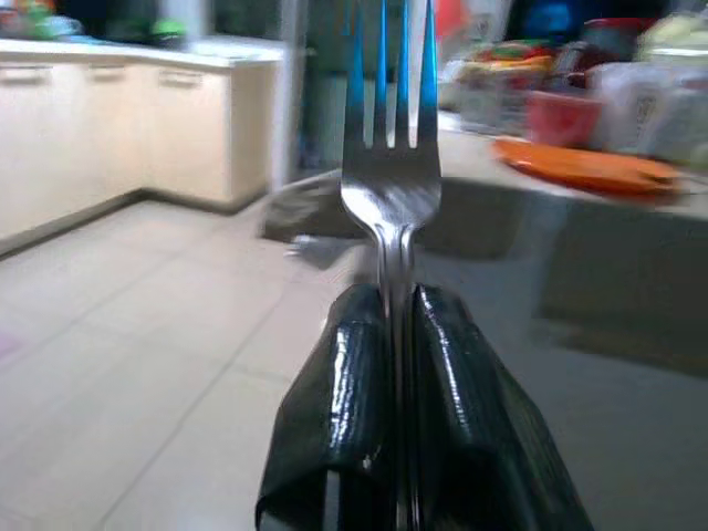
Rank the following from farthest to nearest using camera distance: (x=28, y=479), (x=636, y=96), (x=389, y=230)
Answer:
1. (x=28, y=479)
2. (x=636, y=96)
3. (x=389, y=230)

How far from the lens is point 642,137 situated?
2.470 ft

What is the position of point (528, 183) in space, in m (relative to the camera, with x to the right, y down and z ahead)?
(0.180, -0.087, 0.473)

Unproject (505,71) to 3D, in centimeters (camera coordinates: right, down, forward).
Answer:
(26.6, -34.8, 80.4)

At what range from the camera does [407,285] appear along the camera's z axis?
0.097 metres

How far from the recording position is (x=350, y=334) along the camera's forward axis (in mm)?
75

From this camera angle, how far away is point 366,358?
7.0 centimetres

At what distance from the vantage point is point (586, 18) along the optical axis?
892mm

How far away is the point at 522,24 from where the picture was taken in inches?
36.11

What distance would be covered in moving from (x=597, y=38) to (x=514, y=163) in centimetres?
51.9

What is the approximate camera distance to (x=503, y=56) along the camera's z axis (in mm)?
821

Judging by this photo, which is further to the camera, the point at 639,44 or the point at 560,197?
the point at 639,44

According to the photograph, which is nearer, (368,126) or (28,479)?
(368,126)

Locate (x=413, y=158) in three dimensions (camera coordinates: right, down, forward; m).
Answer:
(0.015, -0.029, 0.122)

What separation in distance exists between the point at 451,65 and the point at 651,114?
347 mm

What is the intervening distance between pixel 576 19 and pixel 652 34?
0.192 metres

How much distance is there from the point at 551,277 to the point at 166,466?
878mm

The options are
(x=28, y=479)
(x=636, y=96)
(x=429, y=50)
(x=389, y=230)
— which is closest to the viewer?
(x=389, y=230)

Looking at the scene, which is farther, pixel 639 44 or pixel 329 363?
pixel 639 44

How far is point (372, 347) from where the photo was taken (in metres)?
0.073

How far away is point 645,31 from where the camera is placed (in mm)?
765
